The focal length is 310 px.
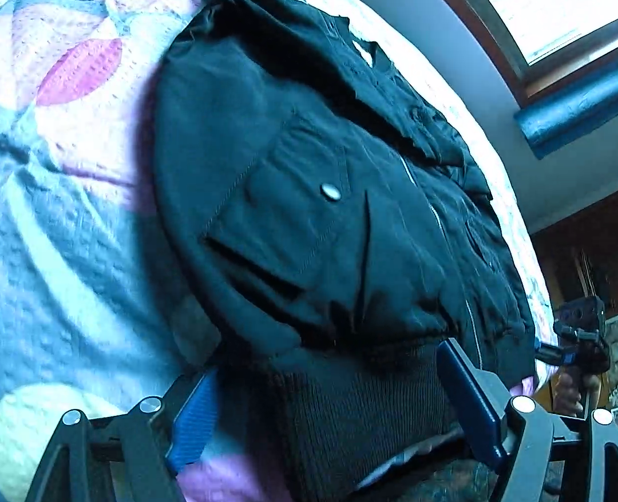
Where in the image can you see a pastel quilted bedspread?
(67, 241)

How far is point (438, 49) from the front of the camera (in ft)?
2.85

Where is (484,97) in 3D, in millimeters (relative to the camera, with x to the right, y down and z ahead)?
(729, -676, 1042)

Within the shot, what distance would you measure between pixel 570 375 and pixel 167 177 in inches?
19.77

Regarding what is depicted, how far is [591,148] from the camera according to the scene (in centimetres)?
122.5

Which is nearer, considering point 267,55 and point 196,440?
point 196,440

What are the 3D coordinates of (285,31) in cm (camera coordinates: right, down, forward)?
(-2.4, -17.9, 20.3)

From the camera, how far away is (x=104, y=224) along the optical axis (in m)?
0.10

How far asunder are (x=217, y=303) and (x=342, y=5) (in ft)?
2.32

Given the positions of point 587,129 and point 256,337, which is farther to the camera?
point 587,129

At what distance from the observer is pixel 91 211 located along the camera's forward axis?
100 millimetres

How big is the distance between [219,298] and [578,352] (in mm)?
450

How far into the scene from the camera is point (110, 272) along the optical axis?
0.325 feet

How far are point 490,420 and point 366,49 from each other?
1.832 ft

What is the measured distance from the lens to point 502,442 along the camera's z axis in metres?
0.06

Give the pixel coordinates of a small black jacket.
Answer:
[314,167]

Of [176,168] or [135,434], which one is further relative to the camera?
[176,168]

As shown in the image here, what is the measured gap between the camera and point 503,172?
2.860 feet

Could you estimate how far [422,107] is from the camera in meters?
0.41
